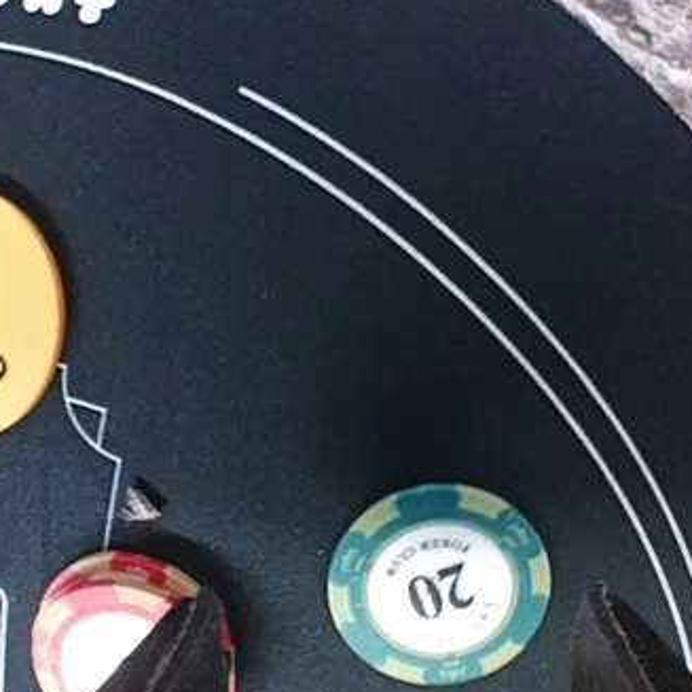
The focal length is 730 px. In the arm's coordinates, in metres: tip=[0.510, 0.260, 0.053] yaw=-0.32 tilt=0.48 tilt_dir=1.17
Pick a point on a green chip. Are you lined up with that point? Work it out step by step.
Green chip: at (439, 580)
Where the gripper would land: (394, 563)
Offset right in the image ≈ 0.009 m
Offset up in the image ≈ -0.004 m
Image right, in the arm's axes = (cos(yaw), sin(yaw)) = (cos(-0.32), sin(-0.32)) = (0.949, -0.315)
Image up, in the arm's axes = (-sin(yaw), cos(yaw)) = (0.315, 0.949)
Move = offset right * image right + offset up * image up = 0.009 * (0.949, -0.315) + (-0.004) * (0.315, 0.949) = (0.007, -0.007) m
Goal = tip + move = (0.510, 0.260) + (0.007, -0.007) = (0.517, 0.253) m
Length of the move = sqrt(0.007^2 + (-0.007)^2) = 0.010 m
Lined up (within 0.02 m)? 0.010 < 0.02, so yes
